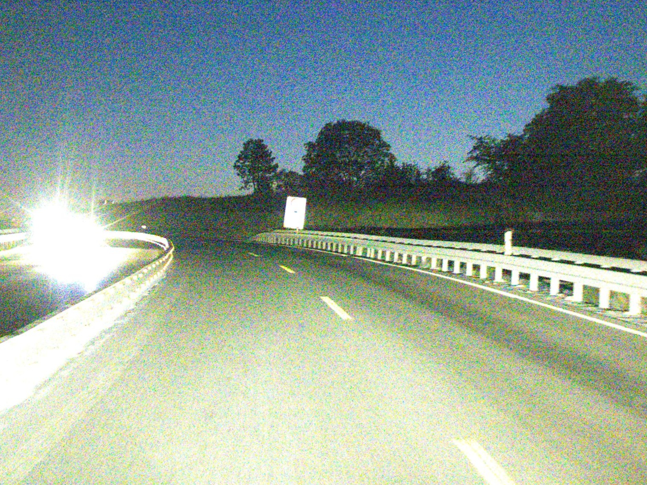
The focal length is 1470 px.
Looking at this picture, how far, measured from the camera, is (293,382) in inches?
531

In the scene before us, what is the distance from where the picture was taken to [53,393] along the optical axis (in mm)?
12482

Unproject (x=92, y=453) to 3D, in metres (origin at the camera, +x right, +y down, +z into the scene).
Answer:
(-1.48, 1.34, 9.40)

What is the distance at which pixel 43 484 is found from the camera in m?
8.31

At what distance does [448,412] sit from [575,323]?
1045cm

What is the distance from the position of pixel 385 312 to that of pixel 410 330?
3.41 meters

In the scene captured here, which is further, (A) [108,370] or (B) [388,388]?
(A) [108,370]

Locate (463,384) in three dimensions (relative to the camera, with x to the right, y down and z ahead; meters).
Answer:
(1.30, 1.30, 13.64)

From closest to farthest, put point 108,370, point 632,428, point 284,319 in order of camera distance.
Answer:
point 632,428, point 108,370, point 284,319

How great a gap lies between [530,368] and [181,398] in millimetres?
4510

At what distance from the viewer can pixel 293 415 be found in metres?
11.3

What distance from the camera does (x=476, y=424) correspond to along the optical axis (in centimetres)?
1102

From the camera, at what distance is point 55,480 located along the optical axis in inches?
332

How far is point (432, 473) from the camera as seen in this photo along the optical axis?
29.1 ft

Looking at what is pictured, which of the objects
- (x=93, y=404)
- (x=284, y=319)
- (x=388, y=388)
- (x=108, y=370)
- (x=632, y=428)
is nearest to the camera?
(x=632, y=428)

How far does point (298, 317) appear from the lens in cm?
2200

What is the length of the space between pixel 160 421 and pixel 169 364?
4079 millimetres

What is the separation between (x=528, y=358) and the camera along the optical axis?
645 inches

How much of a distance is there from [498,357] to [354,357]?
1.64 meters

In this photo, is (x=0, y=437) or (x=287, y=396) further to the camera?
(x=287, y=396)

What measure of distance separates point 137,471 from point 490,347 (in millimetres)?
9337

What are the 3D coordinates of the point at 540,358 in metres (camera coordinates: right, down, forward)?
(2.45, 1.30, 16.61)

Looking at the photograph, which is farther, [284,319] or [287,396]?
[284,319]
